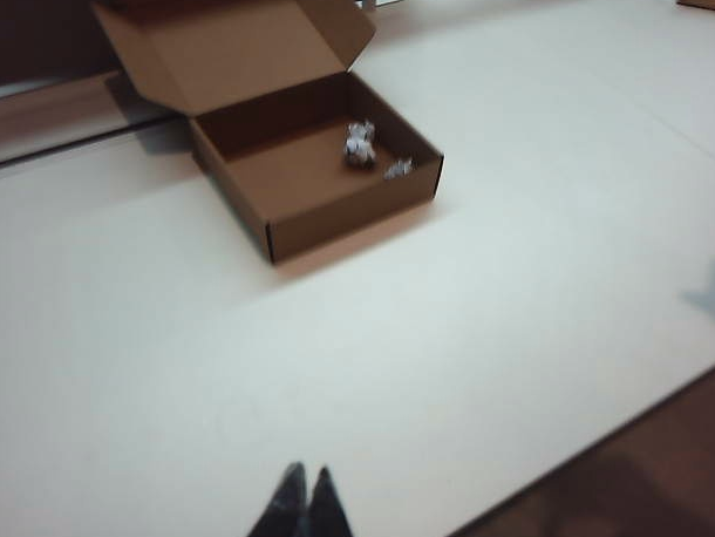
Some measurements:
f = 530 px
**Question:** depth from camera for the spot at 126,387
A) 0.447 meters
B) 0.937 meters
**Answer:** A) 0.447 meters

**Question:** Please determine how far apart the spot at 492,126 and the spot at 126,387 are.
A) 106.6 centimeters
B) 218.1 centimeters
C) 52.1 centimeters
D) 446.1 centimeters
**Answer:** C) 52.1 centimeters

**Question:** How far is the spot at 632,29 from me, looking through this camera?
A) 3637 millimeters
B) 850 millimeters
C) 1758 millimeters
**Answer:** B) 850 millimeters

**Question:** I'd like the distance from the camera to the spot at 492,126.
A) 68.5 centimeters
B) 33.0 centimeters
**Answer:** A) 68.5 centimeters

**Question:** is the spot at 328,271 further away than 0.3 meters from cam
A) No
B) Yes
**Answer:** B) Yes

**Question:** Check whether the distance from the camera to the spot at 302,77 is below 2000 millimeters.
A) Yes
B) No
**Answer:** A) Yes

